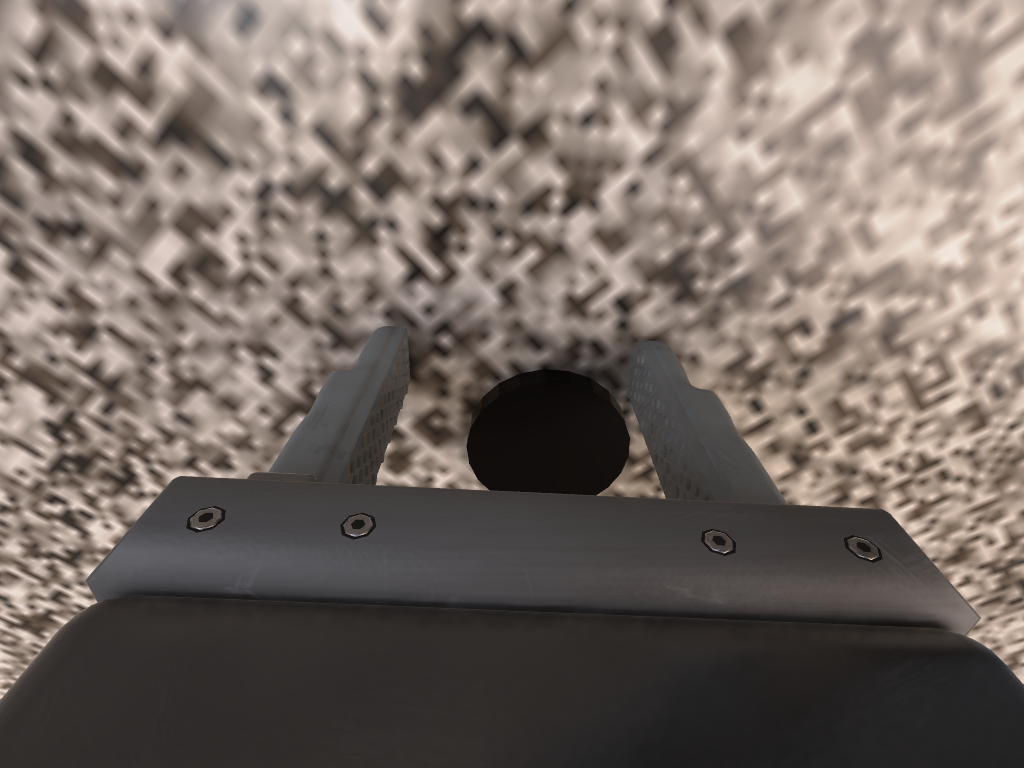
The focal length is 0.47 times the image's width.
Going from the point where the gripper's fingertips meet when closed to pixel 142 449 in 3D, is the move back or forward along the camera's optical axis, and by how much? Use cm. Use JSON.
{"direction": "forward", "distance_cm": 2.2}

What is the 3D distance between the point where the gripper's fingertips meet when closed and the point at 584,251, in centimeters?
4.0

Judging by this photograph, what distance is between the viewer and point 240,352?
0.536ft

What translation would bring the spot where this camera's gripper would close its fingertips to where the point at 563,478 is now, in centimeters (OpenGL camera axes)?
(1.5, -4.1, -1.7)

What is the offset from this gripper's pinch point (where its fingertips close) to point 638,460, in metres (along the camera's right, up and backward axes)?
(0.044, -0.036, -0.023)

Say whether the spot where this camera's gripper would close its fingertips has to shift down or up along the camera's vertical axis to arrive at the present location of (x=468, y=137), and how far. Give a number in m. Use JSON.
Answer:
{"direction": "up", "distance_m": 0.056}

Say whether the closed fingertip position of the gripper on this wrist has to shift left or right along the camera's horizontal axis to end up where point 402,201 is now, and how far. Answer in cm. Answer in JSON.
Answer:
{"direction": "left", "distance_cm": 3.3}

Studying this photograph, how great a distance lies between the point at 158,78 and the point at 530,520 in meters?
0.138

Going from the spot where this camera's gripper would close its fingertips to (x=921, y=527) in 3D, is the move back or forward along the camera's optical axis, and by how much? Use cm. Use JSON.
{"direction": "forward", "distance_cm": 4.0}

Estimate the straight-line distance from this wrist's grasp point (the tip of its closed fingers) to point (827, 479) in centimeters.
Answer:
12.6

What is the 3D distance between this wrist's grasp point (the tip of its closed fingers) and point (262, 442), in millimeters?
100

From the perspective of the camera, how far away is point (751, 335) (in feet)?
0.520

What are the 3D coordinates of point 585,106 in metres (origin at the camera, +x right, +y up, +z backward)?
(0.018, 0.069, -0.125)

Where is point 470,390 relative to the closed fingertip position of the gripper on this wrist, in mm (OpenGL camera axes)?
(-17, -10, -7)

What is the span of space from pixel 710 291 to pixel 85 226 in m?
0.180

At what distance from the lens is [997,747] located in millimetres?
49

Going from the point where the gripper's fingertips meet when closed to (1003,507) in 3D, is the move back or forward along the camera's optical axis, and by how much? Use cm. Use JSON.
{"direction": "forward", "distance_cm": 3.4}

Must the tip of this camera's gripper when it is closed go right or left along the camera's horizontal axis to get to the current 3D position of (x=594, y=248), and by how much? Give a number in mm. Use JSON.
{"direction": "right", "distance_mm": 20}

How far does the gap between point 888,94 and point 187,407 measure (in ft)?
0.738

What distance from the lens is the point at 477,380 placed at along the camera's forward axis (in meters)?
0.168
